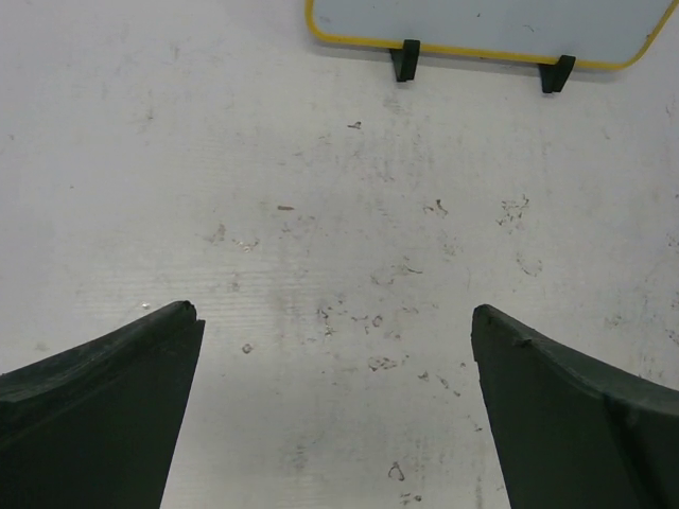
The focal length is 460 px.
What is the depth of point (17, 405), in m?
0.07
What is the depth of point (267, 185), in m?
0.36
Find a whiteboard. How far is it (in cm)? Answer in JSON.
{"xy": [527, 31], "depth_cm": 37.4}
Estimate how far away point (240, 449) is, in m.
0.32
